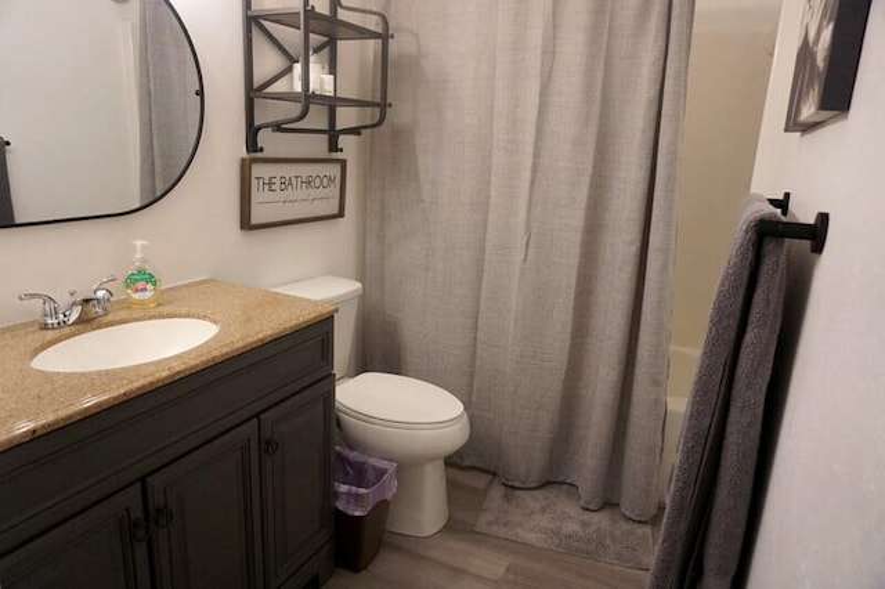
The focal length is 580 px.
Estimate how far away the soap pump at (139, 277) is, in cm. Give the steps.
Edge pixels: (135, 240), (153, 306)
True size ≈ 18.9 cm
Apparent size = sqrt((153 - 135)^2 + (306 - 240)^2) = 68 px
Depth = focal length * true size / apparent size = 580 * 18.9 / 68 = 161.2 cm
